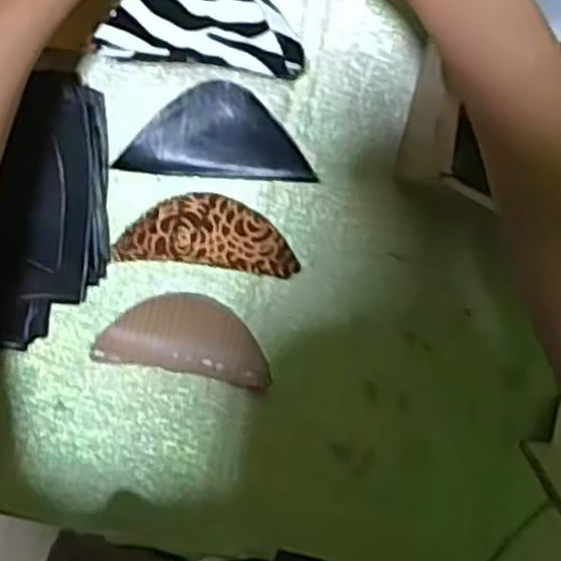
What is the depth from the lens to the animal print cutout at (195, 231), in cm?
54.1
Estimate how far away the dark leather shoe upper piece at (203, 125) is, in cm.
54.2
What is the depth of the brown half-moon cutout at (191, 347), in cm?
55.2
